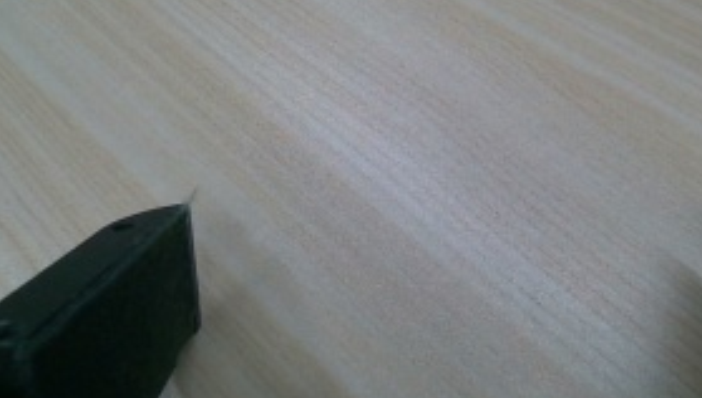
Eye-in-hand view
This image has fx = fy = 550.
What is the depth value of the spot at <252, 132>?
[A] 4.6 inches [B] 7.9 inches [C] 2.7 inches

A

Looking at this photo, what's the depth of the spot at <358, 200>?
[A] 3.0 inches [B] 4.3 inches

B

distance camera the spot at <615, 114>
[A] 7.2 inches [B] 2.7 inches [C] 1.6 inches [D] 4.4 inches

D

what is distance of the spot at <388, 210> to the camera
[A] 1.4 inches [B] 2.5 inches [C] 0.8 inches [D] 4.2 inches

D

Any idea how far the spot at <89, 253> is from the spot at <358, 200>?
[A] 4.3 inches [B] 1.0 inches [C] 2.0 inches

C

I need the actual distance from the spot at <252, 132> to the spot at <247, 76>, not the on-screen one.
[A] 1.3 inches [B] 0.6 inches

B

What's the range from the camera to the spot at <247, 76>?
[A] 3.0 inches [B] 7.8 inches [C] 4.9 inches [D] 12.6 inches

C

